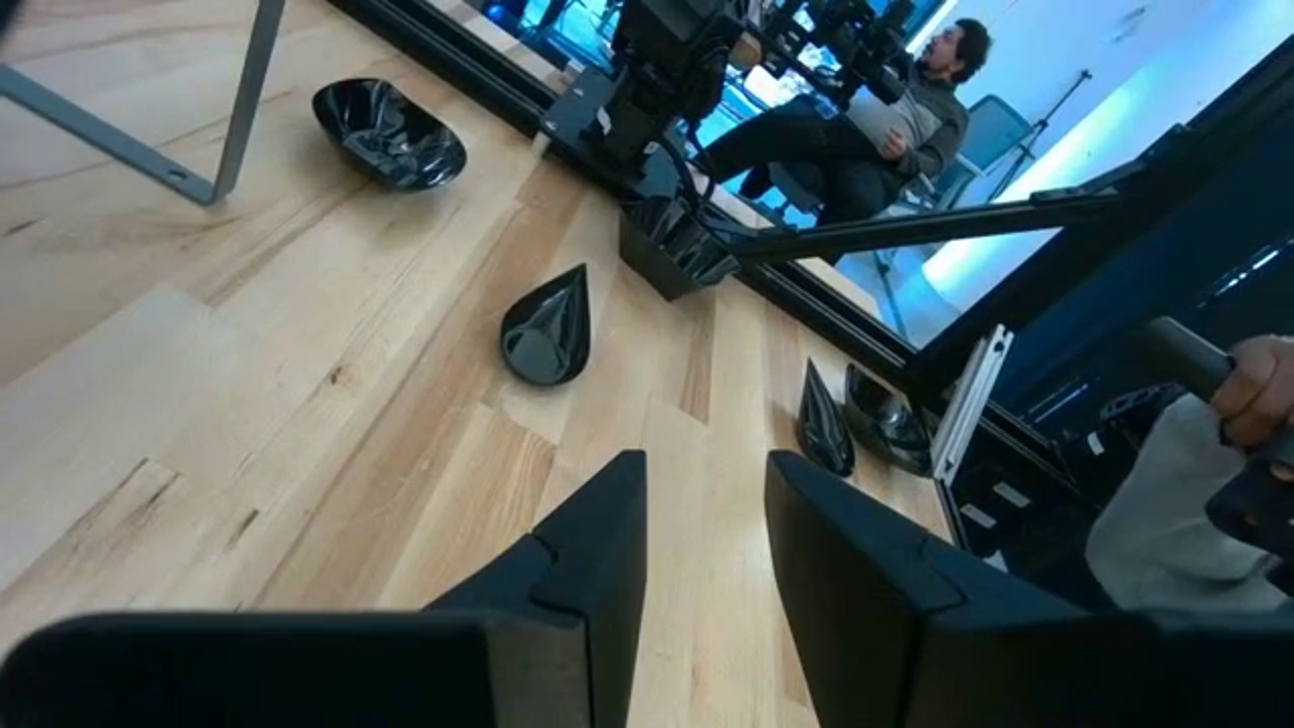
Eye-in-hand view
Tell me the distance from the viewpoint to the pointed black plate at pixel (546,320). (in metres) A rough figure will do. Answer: 0.35 metres
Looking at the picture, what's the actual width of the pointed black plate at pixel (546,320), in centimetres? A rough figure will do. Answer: 5 centimetres
